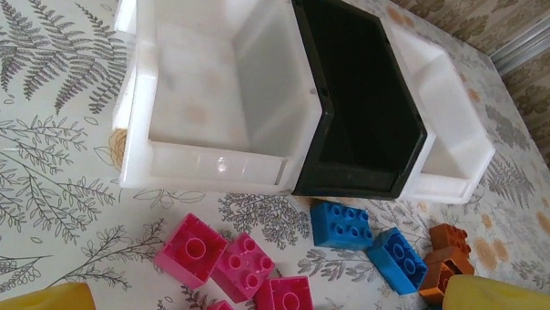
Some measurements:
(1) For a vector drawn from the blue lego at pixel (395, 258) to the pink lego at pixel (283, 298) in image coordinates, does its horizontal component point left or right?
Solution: left
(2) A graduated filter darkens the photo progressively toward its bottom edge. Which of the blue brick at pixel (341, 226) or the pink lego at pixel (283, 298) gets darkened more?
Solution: the pink lego
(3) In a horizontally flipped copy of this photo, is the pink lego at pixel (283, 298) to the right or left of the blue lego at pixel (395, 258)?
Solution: right
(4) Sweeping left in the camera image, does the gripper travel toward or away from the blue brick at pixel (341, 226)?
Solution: away from
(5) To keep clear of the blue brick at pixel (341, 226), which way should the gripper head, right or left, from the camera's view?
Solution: left
